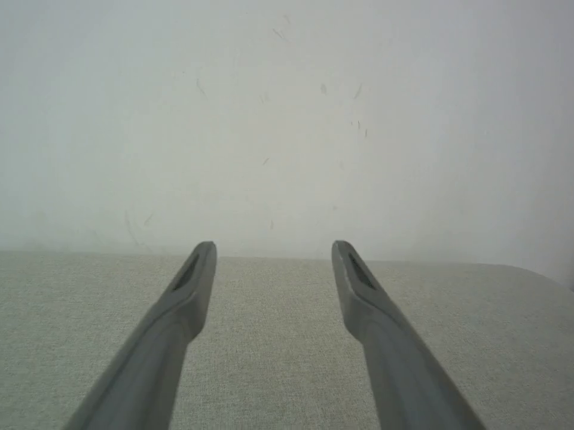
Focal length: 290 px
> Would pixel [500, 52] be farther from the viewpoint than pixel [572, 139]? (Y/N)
N
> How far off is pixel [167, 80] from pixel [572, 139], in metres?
around 0.812 metres
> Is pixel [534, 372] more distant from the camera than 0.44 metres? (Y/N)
N
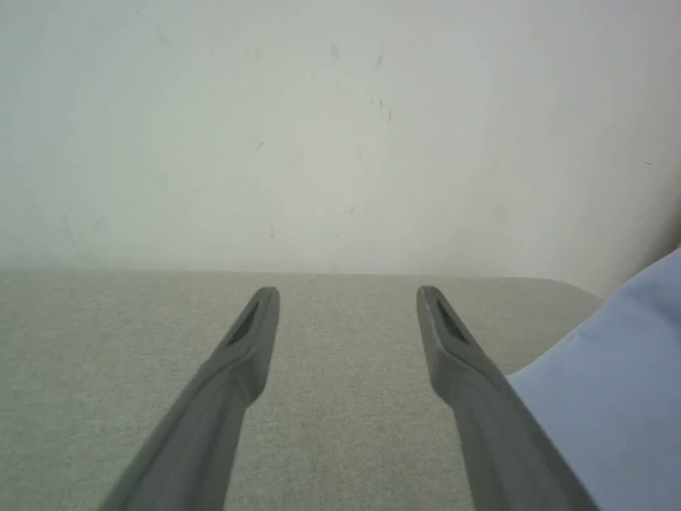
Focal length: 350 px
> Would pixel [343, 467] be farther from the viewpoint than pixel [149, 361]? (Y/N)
N
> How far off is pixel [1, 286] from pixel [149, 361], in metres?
around 0.189 metres
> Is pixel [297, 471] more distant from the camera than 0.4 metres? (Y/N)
N
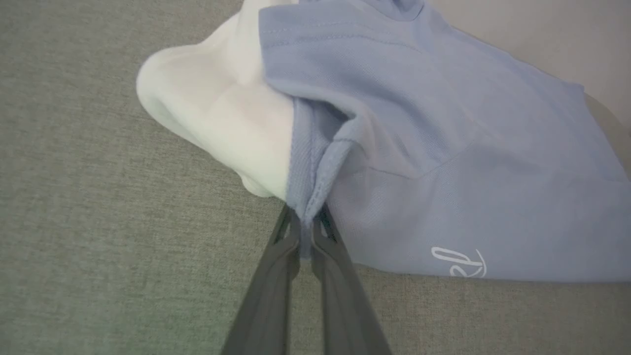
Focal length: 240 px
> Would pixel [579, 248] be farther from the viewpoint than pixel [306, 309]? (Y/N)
Y
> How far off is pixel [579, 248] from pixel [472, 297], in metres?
around 0.109 metres
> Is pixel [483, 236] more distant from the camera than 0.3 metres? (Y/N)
N
